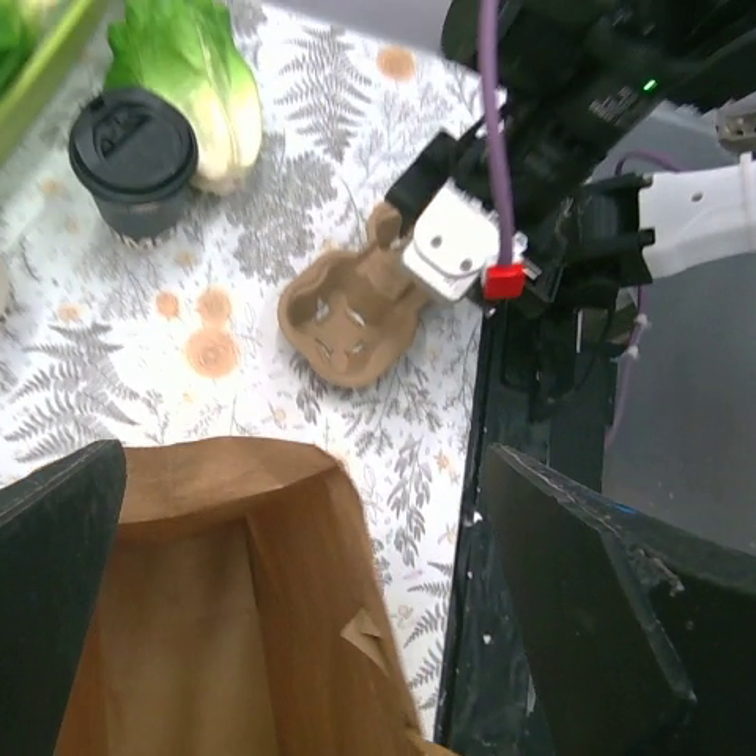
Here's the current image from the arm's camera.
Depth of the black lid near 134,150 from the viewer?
Roughly 42.6cm from the viewpoint.
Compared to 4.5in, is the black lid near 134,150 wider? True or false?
False
